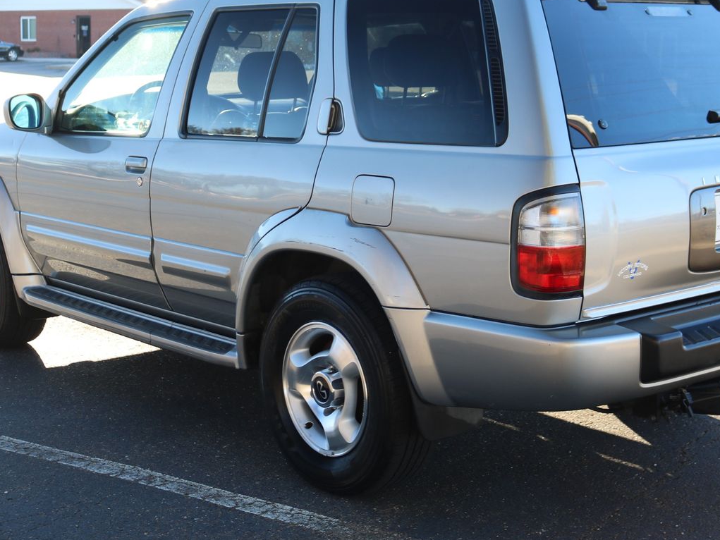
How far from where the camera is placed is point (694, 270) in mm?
3885

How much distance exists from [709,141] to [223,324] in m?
2.20

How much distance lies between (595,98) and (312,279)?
1.30 metres

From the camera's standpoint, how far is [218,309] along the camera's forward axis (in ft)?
16.0

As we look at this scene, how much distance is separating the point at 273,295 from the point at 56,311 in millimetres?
1586

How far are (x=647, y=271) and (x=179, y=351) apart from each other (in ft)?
7.27

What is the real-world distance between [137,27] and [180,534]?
2621 millimetres

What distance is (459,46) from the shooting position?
3.97 m

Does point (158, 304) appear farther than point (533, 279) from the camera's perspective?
Yes

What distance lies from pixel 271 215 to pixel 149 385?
1.81 meters

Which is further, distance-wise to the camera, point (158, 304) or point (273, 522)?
point (158, 304)

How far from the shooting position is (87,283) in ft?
18.7

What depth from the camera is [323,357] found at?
4.36 meters

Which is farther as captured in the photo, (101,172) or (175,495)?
(101,172)

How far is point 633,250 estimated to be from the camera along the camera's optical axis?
3.70 meters

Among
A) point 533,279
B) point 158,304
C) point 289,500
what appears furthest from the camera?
point 158,304

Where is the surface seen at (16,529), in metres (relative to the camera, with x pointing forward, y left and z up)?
(4.10, 1.25, -0.94)

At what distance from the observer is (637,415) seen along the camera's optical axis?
4013mm

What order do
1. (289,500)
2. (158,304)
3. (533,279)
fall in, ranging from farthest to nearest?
1. (158,304)
2. (289,500)
3. (533,279)

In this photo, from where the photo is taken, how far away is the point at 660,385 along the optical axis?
374cm

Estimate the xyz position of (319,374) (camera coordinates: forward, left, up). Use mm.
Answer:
(4360, 157, -410)

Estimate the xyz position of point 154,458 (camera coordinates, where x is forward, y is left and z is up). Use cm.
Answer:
(481, 88, -81)

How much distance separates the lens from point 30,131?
5853mm
